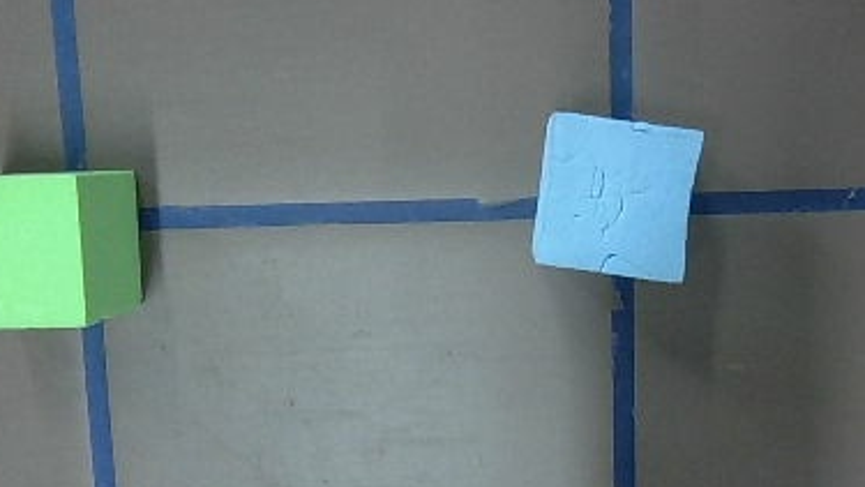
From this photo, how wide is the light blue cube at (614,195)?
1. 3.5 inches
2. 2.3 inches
2
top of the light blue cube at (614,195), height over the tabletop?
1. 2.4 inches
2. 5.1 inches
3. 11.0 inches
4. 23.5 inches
1
